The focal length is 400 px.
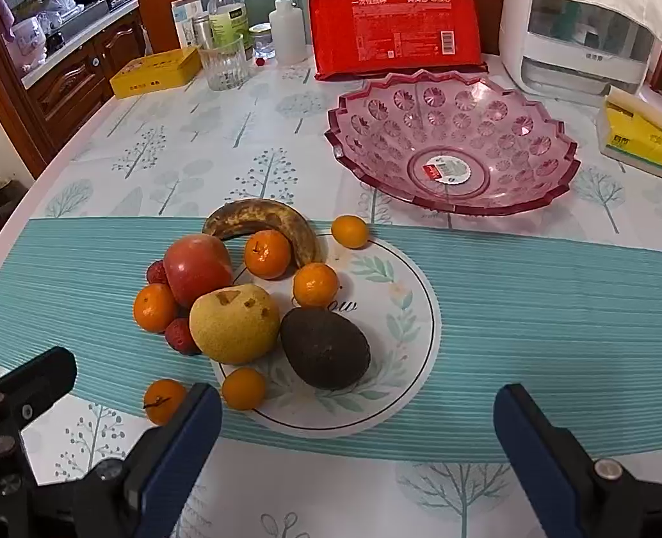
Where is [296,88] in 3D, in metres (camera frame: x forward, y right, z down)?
(0.598, -0.060, -0.299)

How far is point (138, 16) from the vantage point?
1.53 metres

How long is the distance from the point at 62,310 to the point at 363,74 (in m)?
0.56

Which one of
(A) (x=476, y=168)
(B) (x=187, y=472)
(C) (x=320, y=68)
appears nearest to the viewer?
(B) (x=187, y=472)

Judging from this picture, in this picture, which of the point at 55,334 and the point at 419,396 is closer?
the point at 419,396

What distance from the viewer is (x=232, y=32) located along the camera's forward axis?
637mm

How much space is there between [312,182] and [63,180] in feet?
1.44

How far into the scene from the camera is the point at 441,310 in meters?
0.33

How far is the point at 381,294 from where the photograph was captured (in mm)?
349

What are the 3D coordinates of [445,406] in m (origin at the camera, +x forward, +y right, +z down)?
(0.282, 0.088, 0.107)

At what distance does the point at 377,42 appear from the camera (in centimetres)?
54.7

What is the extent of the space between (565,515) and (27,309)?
53.6 cm

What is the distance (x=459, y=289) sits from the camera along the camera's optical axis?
34.4 cm

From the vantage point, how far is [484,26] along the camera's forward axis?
617mm

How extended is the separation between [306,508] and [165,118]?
0.61 meters

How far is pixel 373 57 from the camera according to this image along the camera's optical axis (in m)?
0.56

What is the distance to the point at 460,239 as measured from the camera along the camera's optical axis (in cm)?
37.8

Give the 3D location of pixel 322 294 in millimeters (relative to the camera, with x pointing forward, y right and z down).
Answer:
(321, -7, 21)

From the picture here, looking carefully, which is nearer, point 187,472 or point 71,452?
point 187,472

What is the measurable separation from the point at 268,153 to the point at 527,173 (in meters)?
0.32

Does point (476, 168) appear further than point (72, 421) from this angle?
Yes

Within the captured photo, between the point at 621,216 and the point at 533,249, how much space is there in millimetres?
153

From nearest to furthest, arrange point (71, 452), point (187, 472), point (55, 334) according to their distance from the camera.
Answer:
point (187, 472) → point (71, 452) → point (55, 334)
